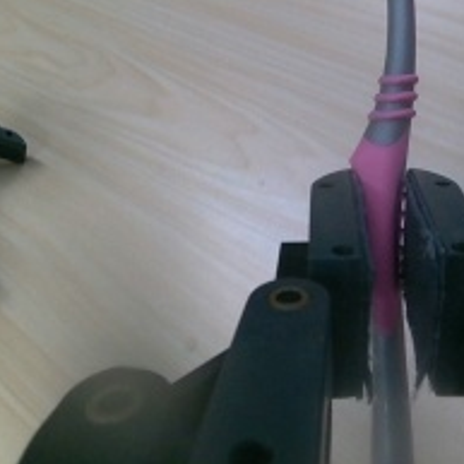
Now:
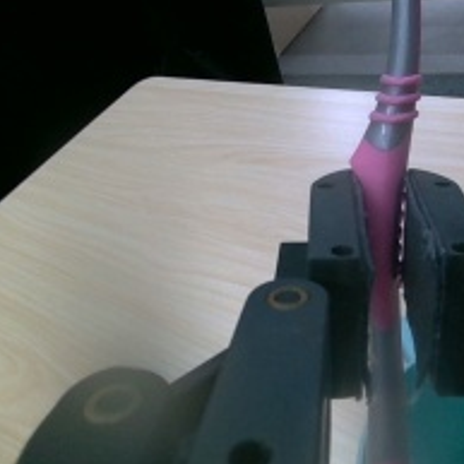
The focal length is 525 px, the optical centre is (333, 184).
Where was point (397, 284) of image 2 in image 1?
moved
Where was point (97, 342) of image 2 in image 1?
[170, 38]
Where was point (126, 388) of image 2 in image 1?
on the gripper
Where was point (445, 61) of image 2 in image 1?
out of view
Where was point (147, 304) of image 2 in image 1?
[223, 4]
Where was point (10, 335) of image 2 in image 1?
[76, 32]
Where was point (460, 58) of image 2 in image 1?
out of view
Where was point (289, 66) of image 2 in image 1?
out of view
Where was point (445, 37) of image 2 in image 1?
out of view
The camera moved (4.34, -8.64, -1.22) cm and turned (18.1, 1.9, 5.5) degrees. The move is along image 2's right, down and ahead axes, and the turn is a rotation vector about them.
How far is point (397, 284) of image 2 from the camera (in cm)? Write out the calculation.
In image 1: it moved, so can't triangulate
Depth ≈ 11.0 cm
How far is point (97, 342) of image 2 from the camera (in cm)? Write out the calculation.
In image 1: (170, 38)
Lens distortion: small
Without the rotation = (170, 38) rotated by (-18.1, -1.9, -5.5) degrees = (151, 223)
Disparity in y = 223 - 342 = -119 px
Pixels from centre = 223 - 184 = 39 px
Depth = (focal length × move down - pixels from centre × move ahead) / disparity = (525 × (-8.64) - 39 × (-1.22)) / (-119) = (-4536 - (-47.58)) / (-119) = -4488.42 / (-119) = 37.7 cm
